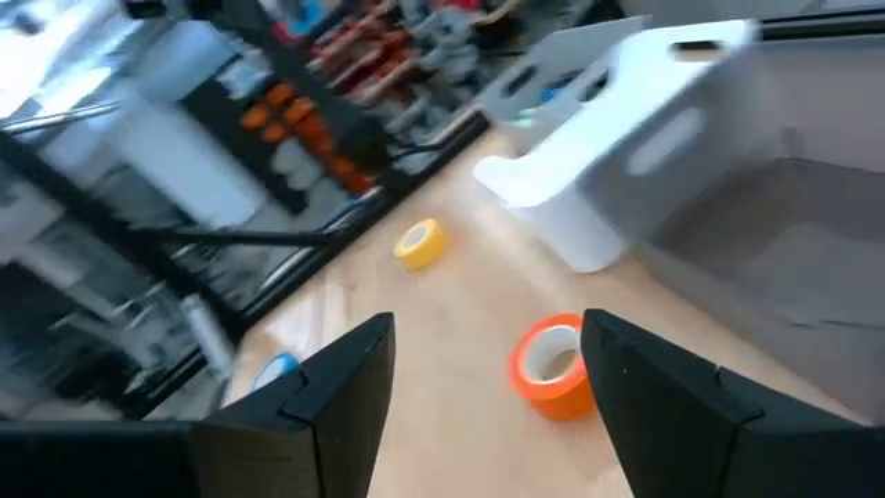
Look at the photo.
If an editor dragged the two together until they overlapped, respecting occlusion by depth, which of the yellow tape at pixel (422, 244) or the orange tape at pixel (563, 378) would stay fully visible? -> The orange tape.
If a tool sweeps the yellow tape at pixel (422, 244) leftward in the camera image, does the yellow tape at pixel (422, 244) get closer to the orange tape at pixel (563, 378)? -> No.
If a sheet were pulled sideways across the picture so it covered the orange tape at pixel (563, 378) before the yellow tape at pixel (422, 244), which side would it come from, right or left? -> Right.
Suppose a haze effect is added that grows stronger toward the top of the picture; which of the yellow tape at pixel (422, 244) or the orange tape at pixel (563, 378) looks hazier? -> The yellow tape.
